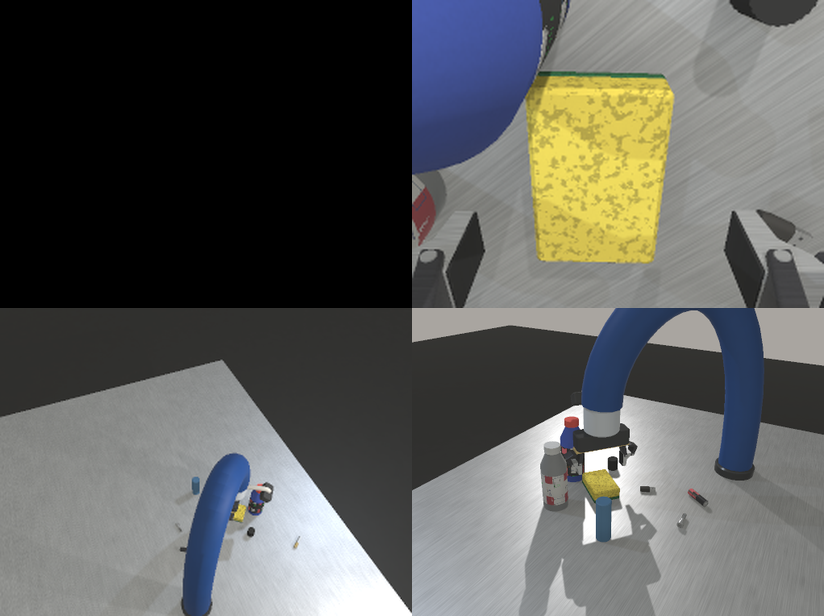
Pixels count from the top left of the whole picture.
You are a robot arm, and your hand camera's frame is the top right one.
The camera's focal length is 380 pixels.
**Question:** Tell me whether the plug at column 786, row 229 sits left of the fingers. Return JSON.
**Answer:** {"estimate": false}

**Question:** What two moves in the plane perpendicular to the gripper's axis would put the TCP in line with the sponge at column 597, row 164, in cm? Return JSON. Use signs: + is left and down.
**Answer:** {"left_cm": 0.3, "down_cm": -1.1}

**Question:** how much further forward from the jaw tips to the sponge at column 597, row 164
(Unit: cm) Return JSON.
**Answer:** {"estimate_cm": 2.9}

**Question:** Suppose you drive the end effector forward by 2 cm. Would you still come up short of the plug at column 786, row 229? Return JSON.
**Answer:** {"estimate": true}

